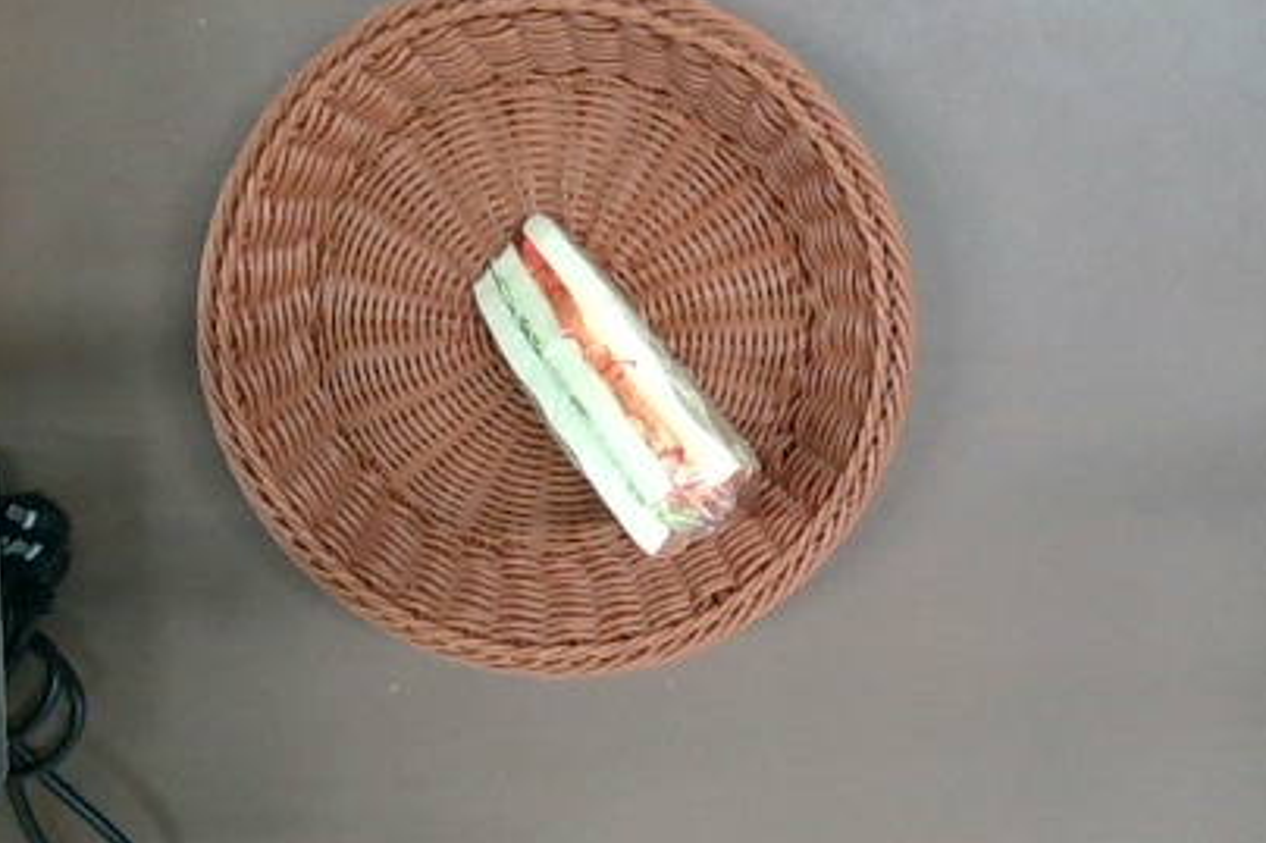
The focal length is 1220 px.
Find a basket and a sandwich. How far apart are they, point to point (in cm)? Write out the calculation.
Basket: at (352, 424), depth ≈ 54.9 cm
Sandwich: at (609, 383), depth ≈ 46.4 cm
Offset across the image ≈ 11.9 cm
Depth offset = 54.9 − 46.4 = 8.5 cm
Straight-line distance = √(offset across the image² + depth offset²) = √(11.9² + 8.5²) = 14.6 cm
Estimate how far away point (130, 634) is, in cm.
58.6
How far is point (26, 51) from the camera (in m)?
0.522
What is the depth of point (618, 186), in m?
0.519
